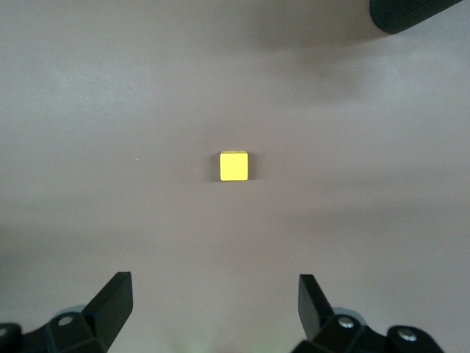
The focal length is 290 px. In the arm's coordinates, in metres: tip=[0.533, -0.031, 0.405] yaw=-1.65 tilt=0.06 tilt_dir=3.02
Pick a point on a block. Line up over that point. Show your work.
Block: at (235, 165)
Where the gripper would land: (229, 175)
Error right in the picture ≈ 0.012 m
Error up in the picture ≈ 0.019 m
Picture right, in the arm's axes = (cos(yaw), sin(yaw)) = (cos(-1.65), sin(-1.65)) = (-0.079, -0.997)
Picture up, in the arm's axes = (-sin(yaw), cos(yaw)) = (0.997, -0.079)
Move = error right * picture right + error up * picture up = 0.012 * (-0.079, -0.997) + 0.019 * (0.997, -0.079) = (0.018, -0.013) m
Goal = tip + move = (0.533, -0.031) + (0.018, -0.013) = (0.551, -0.044) m
Length of the move = sqrt(0.018^2 + (-0.013)^2) = 0.022 m
Already lined up (within 0.02 m)? 0.022 >= 0.02, so no
